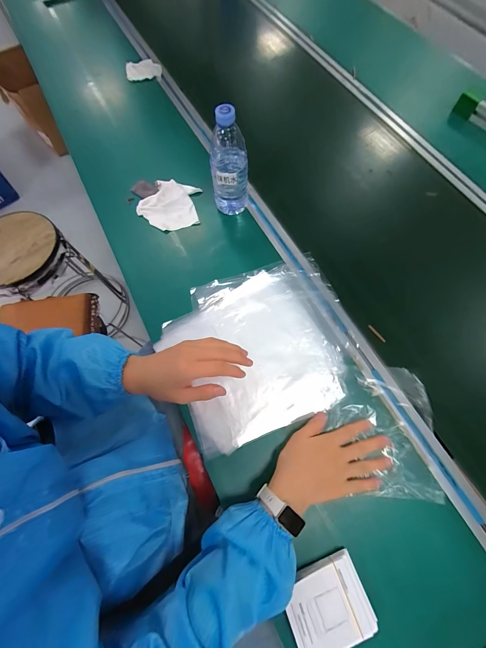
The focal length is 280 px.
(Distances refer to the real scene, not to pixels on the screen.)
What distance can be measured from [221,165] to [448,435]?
0.895 m

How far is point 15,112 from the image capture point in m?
1.568

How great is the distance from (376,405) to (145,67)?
3.415 feet

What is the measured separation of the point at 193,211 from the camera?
0.606 meters

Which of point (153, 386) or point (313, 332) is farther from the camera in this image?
point (313, 332)

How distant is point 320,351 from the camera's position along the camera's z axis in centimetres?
48.5

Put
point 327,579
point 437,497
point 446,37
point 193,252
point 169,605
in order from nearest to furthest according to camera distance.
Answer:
1. point 169,605
2. point 327,579
3. point 437,497
4. point 193,252
5. point 446,37

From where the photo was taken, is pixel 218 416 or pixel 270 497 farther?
pixel 218 416

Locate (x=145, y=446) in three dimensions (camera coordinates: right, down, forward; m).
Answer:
(-0.156, 0.196, 0.449)

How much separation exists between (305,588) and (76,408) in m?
0.386

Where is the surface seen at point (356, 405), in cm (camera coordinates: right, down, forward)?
(18.6, 13.3, 45.5)

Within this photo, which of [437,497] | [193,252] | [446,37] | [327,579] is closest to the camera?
[327,579]

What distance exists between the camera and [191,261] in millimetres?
598

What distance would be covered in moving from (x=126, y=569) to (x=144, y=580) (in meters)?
0.045

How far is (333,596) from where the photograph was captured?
1.149ft

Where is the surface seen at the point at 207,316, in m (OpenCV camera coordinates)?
(-0.065, -0.013, 0.515)

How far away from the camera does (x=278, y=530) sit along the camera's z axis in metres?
0.333

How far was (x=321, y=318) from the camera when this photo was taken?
19.96 inches

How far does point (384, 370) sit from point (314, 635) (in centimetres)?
36.4

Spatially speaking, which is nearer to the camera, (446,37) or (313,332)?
(313,332)

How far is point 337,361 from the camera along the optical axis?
1.576ft

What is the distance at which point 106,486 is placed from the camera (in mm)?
380
